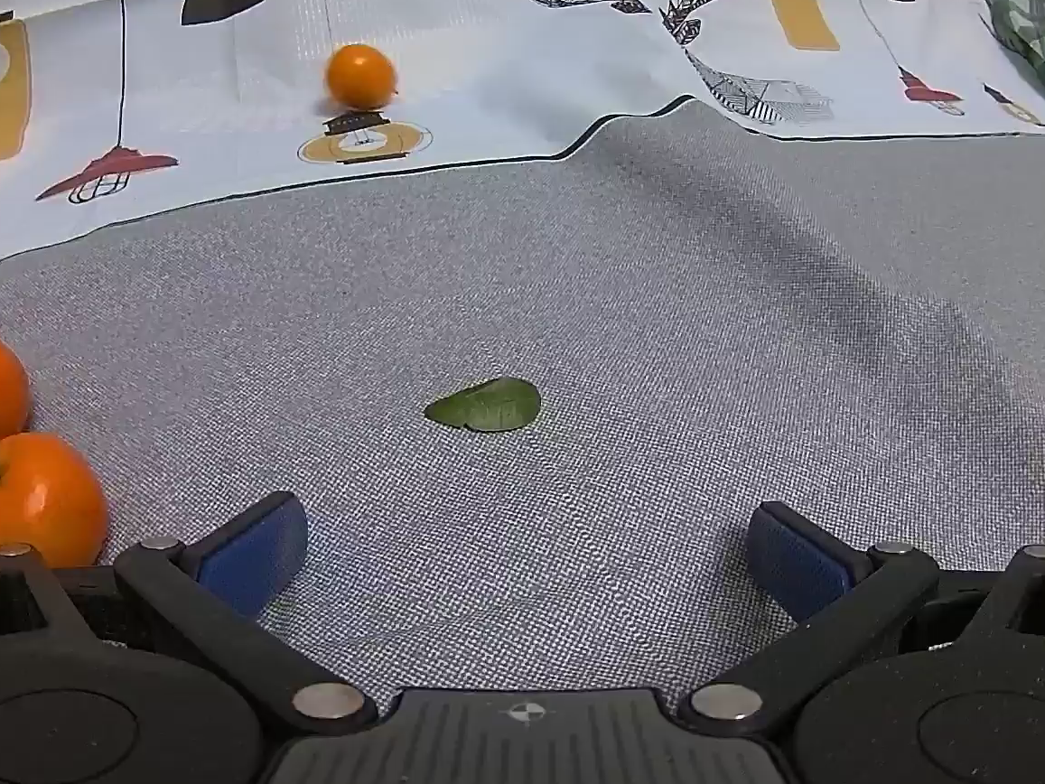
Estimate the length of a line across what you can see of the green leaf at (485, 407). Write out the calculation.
True size ≈ 2.8 cm
Edge pixels: (431, 418), (540, 397)
Apparent size = √((540 - 431)² + (418 - 397)²) = 111 px
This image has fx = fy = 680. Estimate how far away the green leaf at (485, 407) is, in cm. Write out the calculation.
Distance from the camera = focal length · true size / apparent size = 680 · 2.8 / 111 = 17.2 cm
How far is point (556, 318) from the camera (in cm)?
19.4
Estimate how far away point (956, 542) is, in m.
0.128
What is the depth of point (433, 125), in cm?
30.7
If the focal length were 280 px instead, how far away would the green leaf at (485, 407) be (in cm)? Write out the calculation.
Distance from the camera = focal length · true size / apparent size = 280 · 2.8 / 111 = 7.1 cm
